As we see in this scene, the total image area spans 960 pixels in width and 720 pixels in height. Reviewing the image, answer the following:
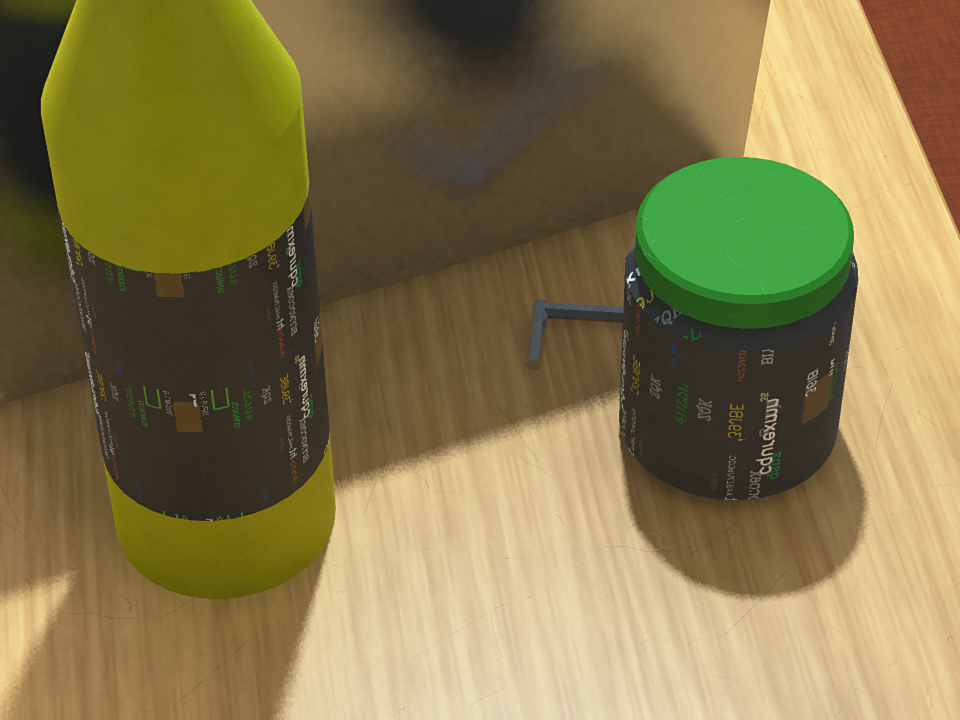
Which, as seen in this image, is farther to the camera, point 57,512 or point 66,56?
point 57,512

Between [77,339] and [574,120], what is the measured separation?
0.197 metres

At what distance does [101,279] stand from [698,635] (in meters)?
0.232

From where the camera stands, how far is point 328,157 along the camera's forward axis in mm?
857

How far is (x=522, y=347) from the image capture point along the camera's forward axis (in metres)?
0.905

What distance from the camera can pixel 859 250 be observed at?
93.9 cm

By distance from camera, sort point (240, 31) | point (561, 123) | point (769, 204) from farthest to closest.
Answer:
point (561, 123) > point (769, 204) > point (240, 31)

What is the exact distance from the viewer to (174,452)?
77.2 centimetres

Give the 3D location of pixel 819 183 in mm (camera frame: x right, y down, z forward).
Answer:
(113, -59, 818)

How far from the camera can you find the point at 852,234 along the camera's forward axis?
2.632ft

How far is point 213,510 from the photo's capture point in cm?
79.1

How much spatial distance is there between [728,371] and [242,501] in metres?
0.163

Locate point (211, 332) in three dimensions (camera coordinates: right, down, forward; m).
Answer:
(-0.080, -0.008, 0.735)

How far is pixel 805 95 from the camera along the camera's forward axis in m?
1.005

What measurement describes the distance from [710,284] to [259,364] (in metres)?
0.147

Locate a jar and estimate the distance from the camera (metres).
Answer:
(736, 327), 0.788 metres

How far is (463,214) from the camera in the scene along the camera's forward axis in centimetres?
91.2

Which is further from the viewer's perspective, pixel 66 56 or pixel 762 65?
pixel 762 65
